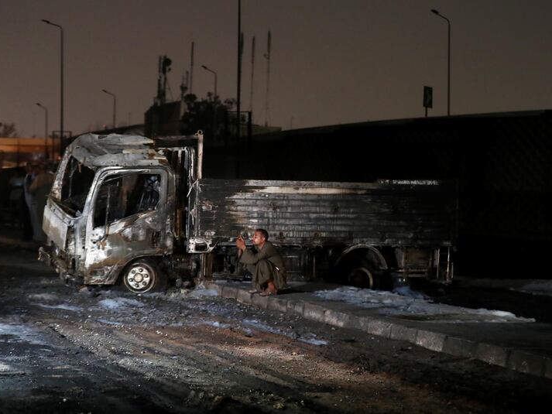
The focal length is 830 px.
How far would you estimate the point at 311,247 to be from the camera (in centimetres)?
1398

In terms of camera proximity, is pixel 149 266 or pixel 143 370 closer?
pixel 143 370

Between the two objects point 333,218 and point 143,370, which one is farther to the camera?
point 333,218

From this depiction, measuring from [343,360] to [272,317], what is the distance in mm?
2961

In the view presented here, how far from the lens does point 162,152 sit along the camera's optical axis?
44.7 feet

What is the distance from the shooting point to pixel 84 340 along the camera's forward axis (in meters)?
9.23

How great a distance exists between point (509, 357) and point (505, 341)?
510 mm

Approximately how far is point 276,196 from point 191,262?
1782mm

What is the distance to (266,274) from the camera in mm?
12562

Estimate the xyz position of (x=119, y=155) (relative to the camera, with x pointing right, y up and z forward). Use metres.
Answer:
(-2.51, 0.83, 13.24)

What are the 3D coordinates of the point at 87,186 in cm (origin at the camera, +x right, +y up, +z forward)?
(-317, 35, 1390)

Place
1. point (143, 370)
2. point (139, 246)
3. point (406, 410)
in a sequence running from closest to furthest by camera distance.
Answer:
point (406, 410)
point (143, 370)
point (139, 246)

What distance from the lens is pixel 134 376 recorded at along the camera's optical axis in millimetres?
7471

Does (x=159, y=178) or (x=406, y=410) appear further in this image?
(x=159, y=178)

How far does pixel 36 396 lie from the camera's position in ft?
21.6

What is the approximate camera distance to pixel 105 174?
13.0 metres

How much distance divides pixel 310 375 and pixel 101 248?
610cm

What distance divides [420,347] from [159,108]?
2541 inches

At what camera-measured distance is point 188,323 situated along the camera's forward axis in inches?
418

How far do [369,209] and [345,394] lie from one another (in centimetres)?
742

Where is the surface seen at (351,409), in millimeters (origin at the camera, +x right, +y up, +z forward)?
(587, -1586, 6475)

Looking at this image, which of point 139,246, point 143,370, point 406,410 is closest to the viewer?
point 406,410

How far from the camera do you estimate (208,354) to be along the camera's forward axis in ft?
28.2
